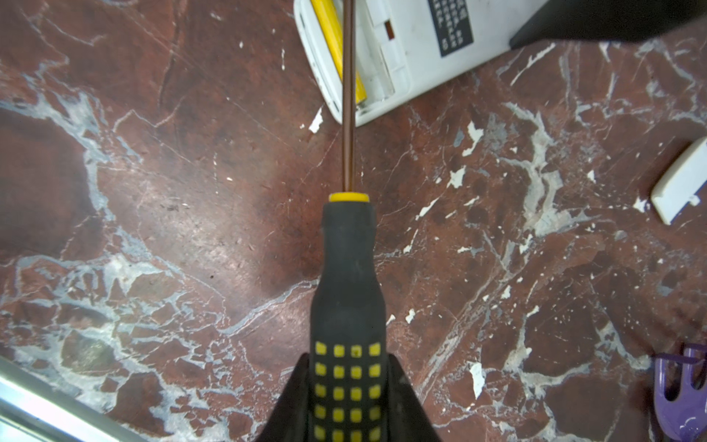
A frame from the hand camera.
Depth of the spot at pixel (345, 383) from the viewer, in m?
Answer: Approximately 0.063 metres.
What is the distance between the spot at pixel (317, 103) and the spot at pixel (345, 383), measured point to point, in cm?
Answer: Approximately 10.9 centimetres.
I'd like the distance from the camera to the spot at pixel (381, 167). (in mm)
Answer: Approximately 132 millimetres.
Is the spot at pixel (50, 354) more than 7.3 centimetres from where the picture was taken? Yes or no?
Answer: Yes.
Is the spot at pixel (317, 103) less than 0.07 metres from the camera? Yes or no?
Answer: No.
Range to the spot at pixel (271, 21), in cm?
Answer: Approximately 11.1 centimetres.
